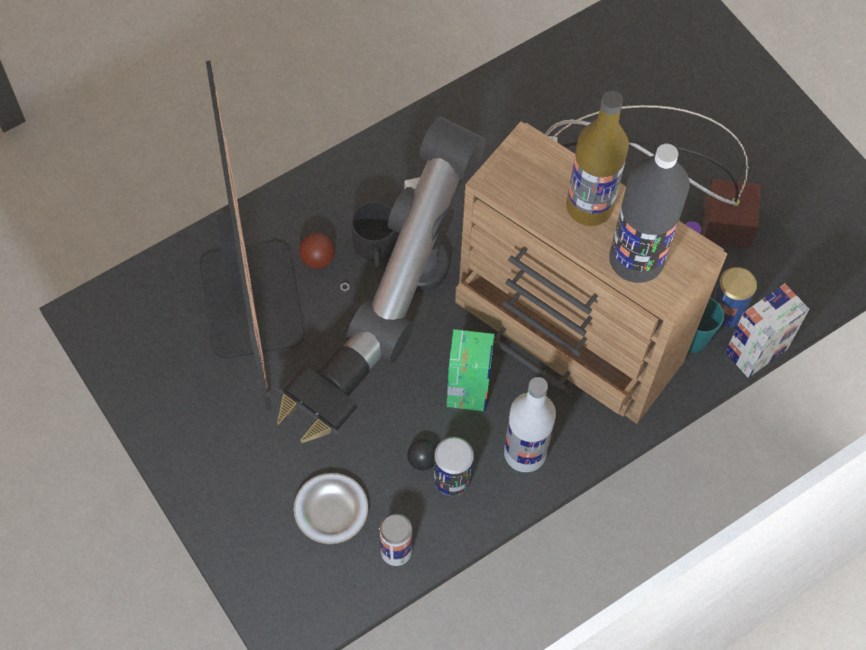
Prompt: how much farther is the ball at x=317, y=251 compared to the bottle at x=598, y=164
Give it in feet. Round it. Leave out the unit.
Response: 2

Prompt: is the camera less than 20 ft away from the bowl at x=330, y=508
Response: Yes.

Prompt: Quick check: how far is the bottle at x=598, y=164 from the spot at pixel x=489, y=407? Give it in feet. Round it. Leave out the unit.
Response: 2

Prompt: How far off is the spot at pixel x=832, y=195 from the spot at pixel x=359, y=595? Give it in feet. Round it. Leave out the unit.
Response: 4

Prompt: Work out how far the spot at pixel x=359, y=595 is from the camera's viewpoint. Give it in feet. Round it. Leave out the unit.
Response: 8

